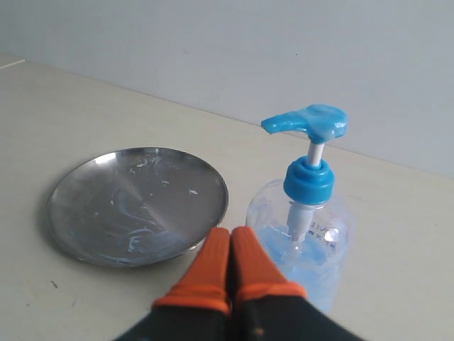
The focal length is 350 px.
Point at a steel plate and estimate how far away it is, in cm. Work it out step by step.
Pixel: (136, 204)
Opposite edges: (47, 214), (228, 199)
Span in pixels = √((228 − 47)² + (214 − 199)²) = 182 px
Physical span ≈ 25.6 cm
Distance from the camera = focal length × physical span / span in pixels = 350 × 25.6 / 182 = 49.2 cm
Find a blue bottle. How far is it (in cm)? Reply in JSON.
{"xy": [304, 234], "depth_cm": 26.2}
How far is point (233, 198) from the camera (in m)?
0.559
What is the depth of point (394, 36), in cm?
55.2
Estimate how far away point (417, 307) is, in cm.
41.6
